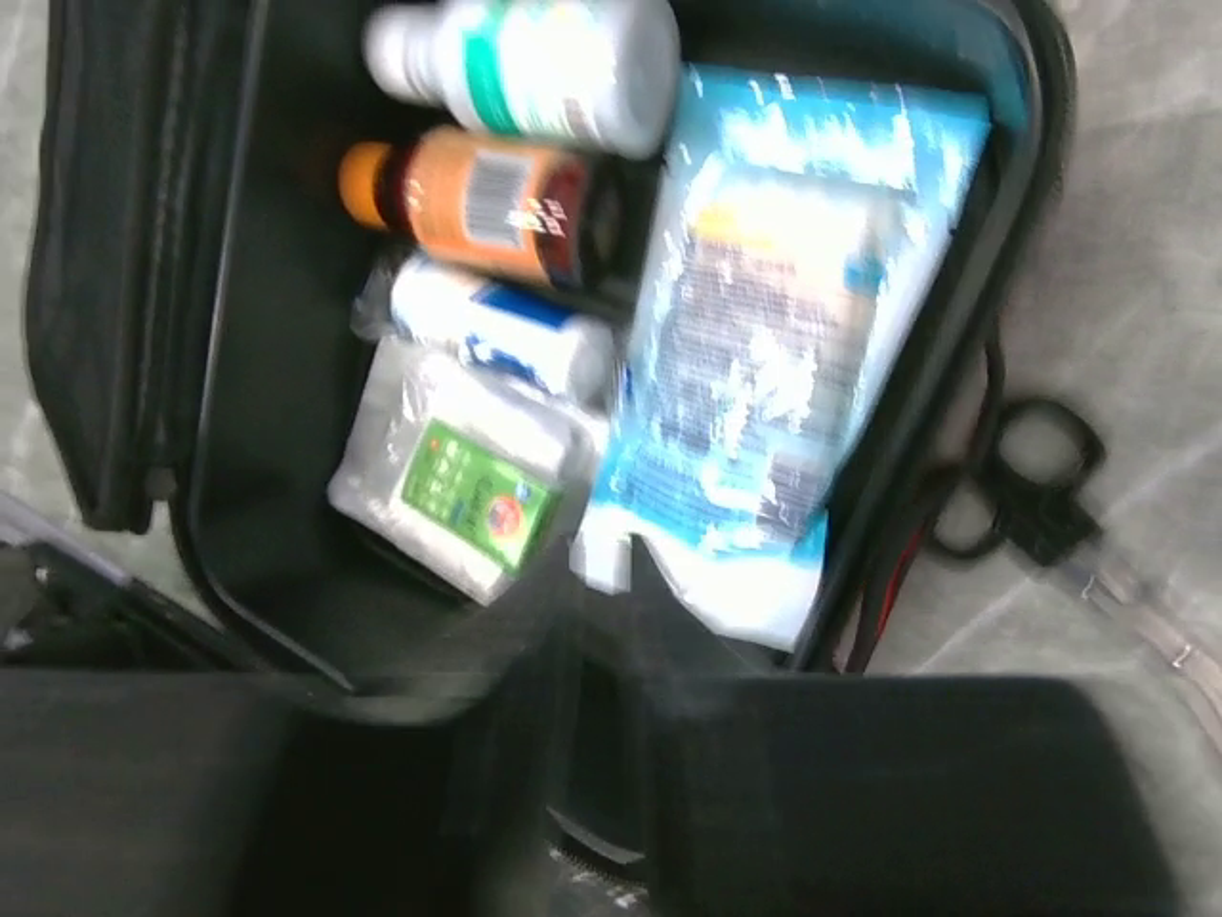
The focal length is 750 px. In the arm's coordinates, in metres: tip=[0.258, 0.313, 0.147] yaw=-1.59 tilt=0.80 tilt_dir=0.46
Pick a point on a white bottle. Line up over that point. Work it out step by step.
White bottle: at (566, 71)
Spot straight below the gripper: (745, 461)
Offset right in the image ≈ -0.049 m
Offset up in the image ≈ 0.115 m
Image right, in the arm's axes = (cos(yaw), sin(yaw)) = (cos(-1.59), sin(-1.59)) = (-0.019, -1.000)
Image up, in the arm's axes = (-sin(yaw), cos(yaw)) = (1.000, -0.019)
Move = offset right * image right + offset up * image up = -0.049 * (-0.019, -1.000) + 0.115 * (1.000, -0.019) = (0.116, 0.047) m
Target = tip + move = (0.258, 0.313) + (0.116, 0.047) = (0.374, 0.360) m
Distance to move = sqrt(0.116^2 + 0.047^2) = 0.125 m
Lined up to begin with (within 0.02 m)? 0.125 >= 0.02, so no
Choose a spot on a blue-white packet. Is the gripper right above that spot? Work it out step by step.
Blue-white packet: at (812, 191)
Spot straight below the gripper: (745, 461)
Offset right in the image ≈ 0.015 m
Offset up in the image ≈ 0.082 m
Image right, in the arm's axes = (cos(yaw), sin(yaw)) = (cos(-1.59), sin(-1.59)) = (-0.019, -1.000)
Image up, in the arm's axes = (-sin(yaw), cos(yaw)) = (1.000, -0.019)
Move = offset right * image right + offset up * image up = 0.015 * (-0.019, -1.000) + 0.082 * (1.000, -0.019) = (0.082, -0.017) m
Target = tip + move = (0.258, 0.313) + (0.082, -0.017) = (0.340, 0.296) m
Distance to move = sqrt(0.082^2 + (-0.017)^2) = 0.084 m
Lined up (within 0.02 m)? 0.084 >= 0.02, so no
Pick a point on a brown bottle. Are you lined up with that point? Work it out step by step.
Brown bottle: at (527, 211)
Spot straight below the gripper: (745, 461)
Offset right in the image ≈ -0.062 m
Offset up in the image ≈ 0.077 m
Image right, in the arm's axes = (cos(yaw), sin(yaw)) = (cos(-1.59), sin(-1.59)) = (-0.019, -1.000)
Image up, in the arm's axes = (-sin(yaw), cos(yaw)) = (1.000, -0.019)
Move = offset right * image right + offset up * image up = -0.062 * (-0.019, -1.000) + 0.077 * (1.000, -0.019) = (0.078, 0.061) m
Target = tip + move = (0.258, 0.313) + (0.078, 0.061) = (0.336, 0.374) m
Distance to move = sqrt(0.078^2 + 0.061^2) = 0.099 m
Lined up (within 0.02 m)? 0.099 >= 0.02, so no
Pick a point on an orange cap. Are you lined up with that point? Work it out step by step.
Orange cap: at (363, 161)
Spot straight below the gripper: (745, 461)
Offset right in the image ≈ -0.133 m
Offset up in the image ≈ 0.098 m
Image right, in the arm's axes = (cos(yaw), sin(yaw)) = (cos(-1.59), sin(-1.59)) = (-0.019, -1.000)
Image up, in the arm's axes = (-sin(yaw), cos(yaw)) = (1.000, -0.019)
Move = offset right * image right + offset up * image up = -0.133 * (-0.019, -1.000) + 0.098 * (1.000, -0.019) = (0.101, 0.131) m
Target = tip + move = (0.258, 0.313) + (0.101, 0.131) = (0.359, 0.444) m
Distance to move = sqrt(0.101^2 + 0.131^2) = 0.165 m
Lined up (within 0.02 m)? 0.165 >= 0.02, so no
